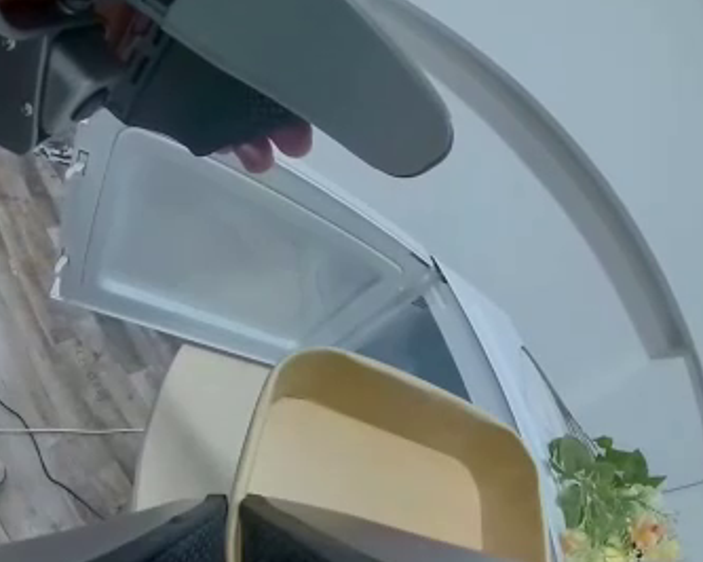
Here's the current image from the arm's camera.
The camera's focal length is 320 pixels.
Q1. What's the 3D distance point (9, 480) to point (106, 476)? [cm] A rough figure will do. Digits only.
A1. 30

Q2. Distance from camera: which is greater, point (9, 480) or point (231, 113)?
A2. point (9, 480)

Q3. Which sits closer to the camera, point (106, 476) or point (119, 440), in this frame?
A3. point (106, 476)

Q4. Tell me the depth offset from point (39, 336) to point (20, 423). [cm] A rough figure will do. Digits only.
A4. -19

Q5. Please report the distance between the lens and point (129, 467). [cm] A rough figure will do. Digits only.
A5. 71

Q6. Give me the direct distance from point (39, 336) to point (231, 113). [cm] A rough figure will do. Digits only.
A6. 119

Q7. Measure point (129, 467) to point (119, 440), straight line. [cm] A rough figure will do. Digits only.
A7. 10

